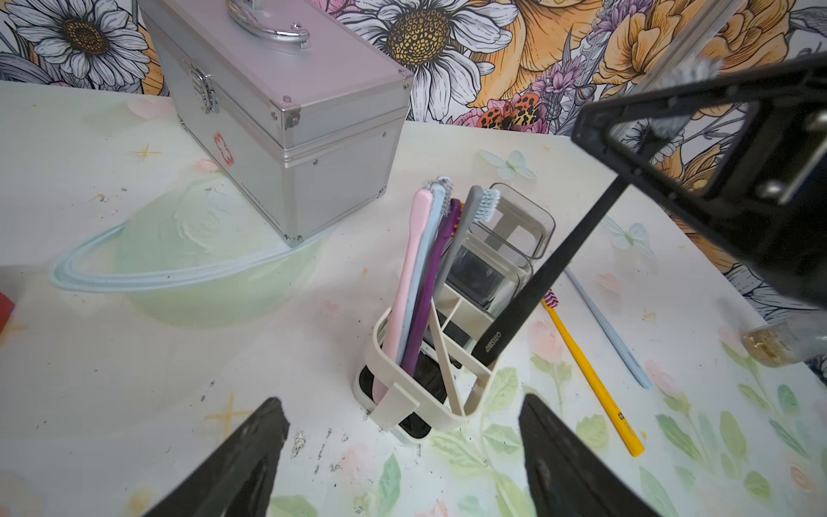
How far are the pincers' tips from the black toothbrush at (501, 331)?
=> 0.104 metres
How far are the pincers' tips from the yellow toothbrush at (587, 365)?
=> 0.332 metres
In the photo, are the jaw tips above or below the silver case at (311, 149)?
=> below
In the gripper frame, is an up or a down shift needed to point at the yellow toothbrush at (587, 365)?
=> down
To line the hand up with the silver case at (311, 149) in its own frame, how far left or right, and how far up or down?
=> left: 0.082 metres, up: 0.046 metres
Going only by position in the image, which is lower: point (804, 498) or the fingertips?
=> point (804, 498)
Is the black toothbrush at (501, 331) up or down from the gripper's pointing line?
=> down
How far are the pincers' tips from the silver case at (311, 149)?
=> 0.225 metres
